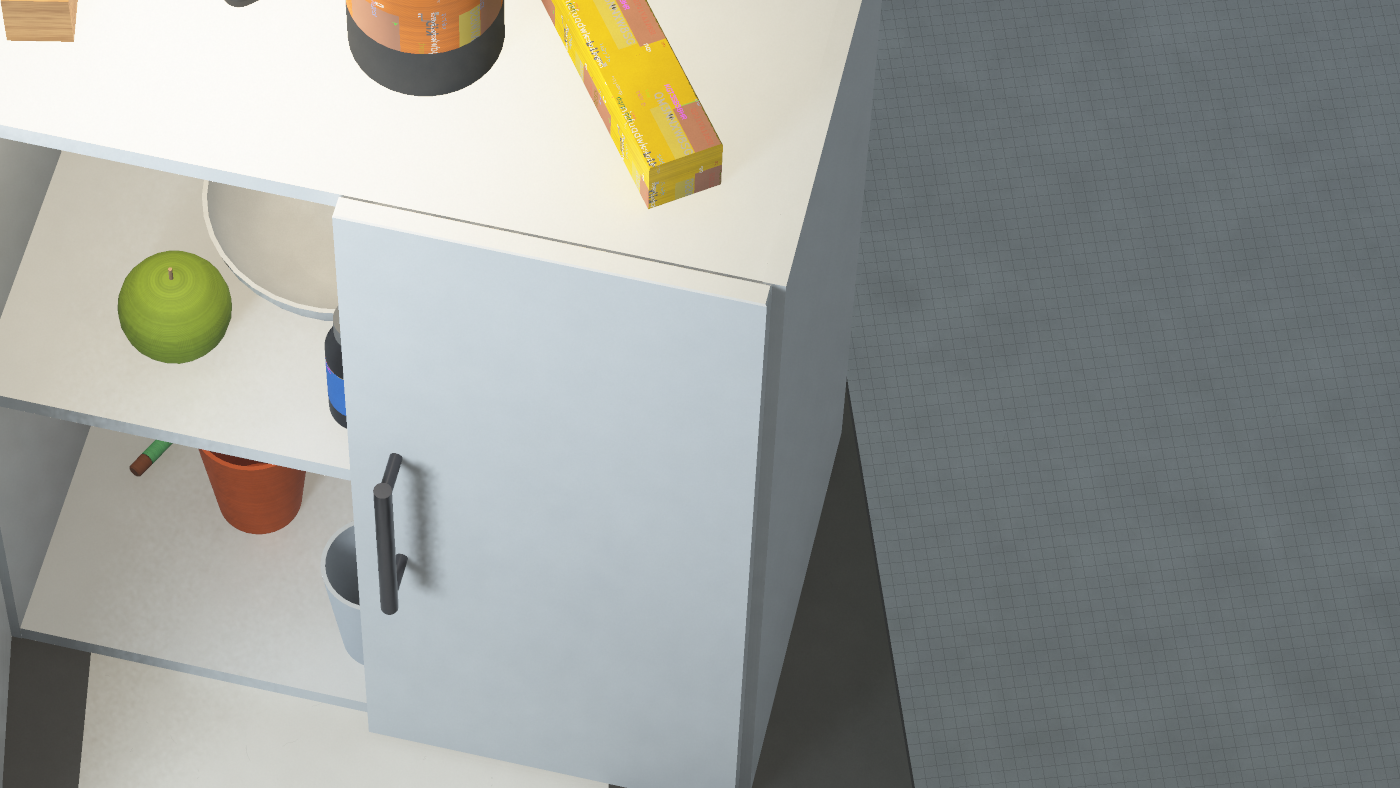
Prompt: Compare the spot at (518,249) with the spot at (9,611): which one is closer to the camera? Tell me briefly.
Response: It's the spot at (518,249).

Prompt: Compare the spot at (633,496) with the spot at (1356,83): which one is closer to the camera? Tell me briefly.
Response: It's the spot at (633,496).

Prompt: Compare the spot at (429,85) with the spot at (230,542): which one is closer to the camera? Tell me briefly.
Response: It's the spot at (429,85).

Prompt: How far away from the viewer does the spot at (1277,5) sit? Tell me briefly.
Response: The depth is 4.66 m.

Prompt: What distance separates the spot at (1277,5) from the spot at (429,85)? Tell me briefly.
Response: Looks like 2.10 m.

